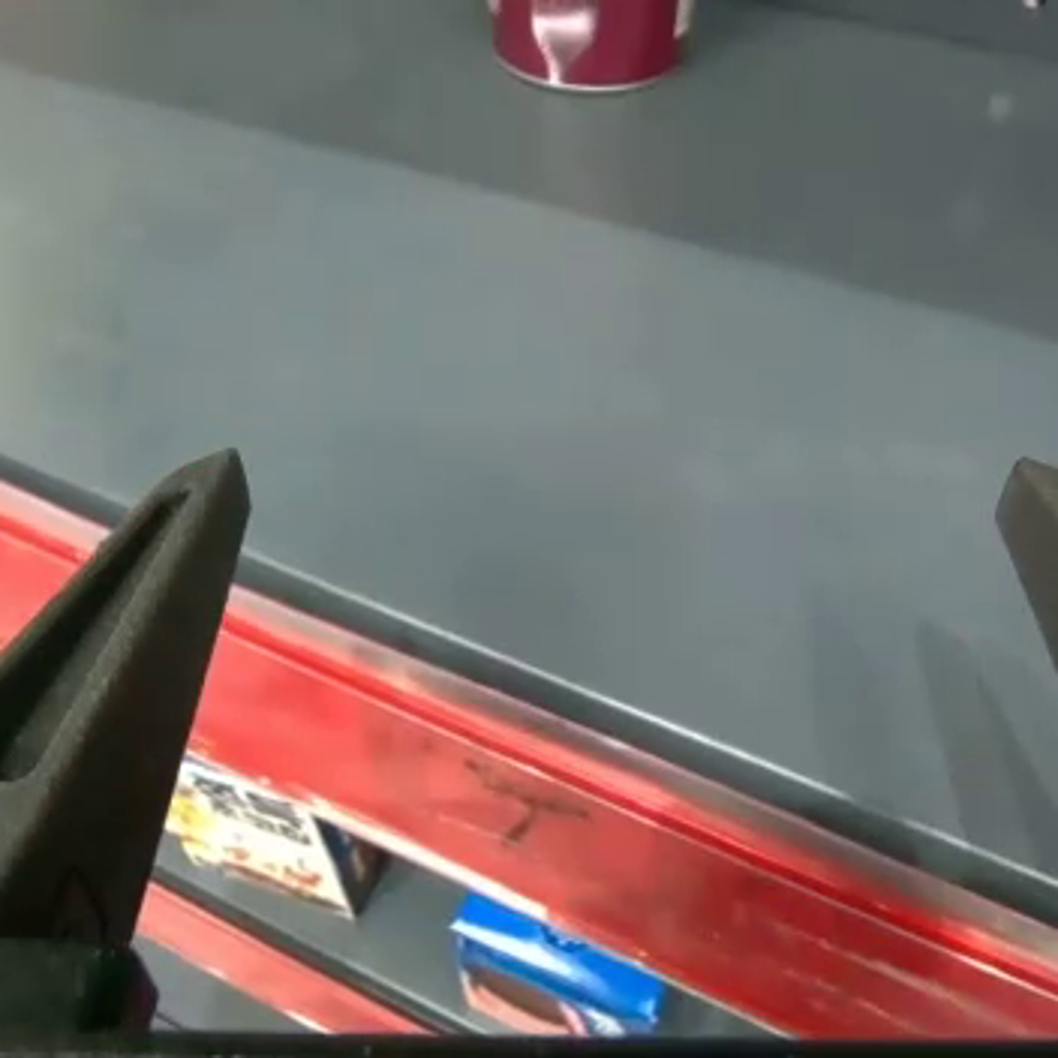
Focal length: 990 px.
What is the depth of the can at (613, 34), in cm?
38.2
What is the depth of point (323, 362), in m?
0.267
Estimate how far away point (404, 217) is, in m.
0.312
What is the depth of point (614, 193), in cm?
32.2
